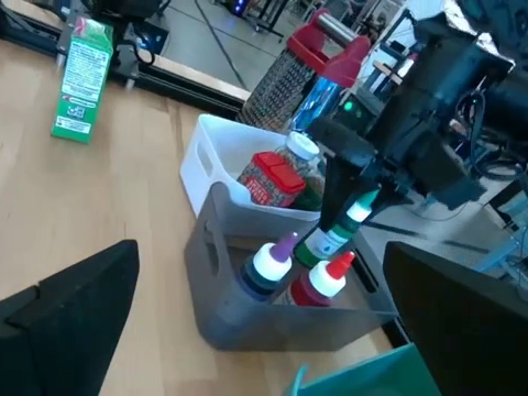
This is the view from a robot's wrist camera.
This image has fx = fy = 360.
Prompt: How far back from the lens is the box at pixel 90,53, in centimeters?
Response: The depth is 35.9 cm.

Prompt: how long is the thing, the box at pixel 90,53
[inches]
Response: Around 5.1 in long.

